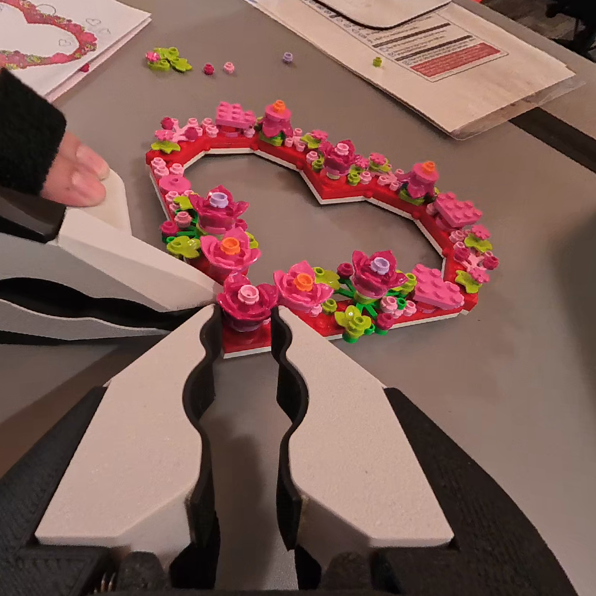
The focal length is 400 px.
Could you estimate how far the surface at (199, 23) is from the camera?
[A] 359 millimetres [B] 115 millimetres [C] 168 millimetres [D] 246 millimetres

A

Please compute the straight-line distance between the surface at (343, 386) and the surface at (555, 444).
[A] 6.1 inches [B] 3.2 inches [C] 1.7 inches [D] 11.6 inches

A

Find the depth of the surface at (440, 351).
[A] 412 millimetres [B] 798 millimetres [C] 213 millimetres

C

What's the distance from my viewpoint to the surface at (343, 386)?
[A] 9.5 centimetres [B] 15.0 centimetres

A

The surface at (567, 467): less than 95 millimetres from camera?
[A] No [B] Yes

A

